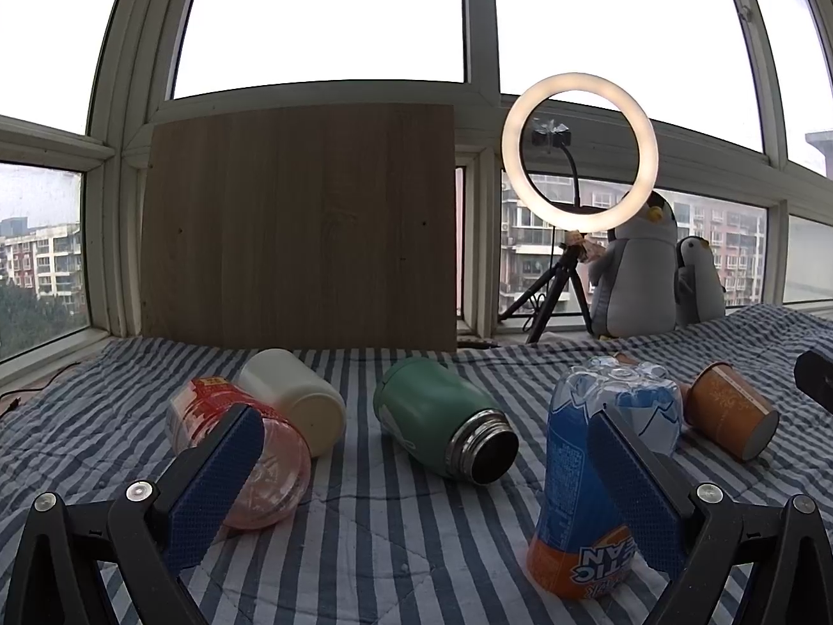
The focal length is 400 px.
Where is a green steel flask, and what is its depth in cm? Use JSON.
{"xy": [437, 418], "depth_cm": 27.1}
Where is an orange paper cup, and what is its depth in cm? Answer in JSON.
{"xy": [730, 418], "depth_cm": 24.9}
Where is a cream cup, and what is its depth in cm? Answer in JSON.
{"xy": [302, 398], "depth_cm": 28.3}
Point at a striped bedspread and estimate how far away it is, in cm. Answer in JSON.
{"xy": [397, 570], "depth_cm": 18.2}
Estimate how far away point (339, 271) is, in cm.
58.8
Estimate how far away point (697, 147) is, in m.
0.677
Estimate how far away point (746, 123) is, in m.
0.749
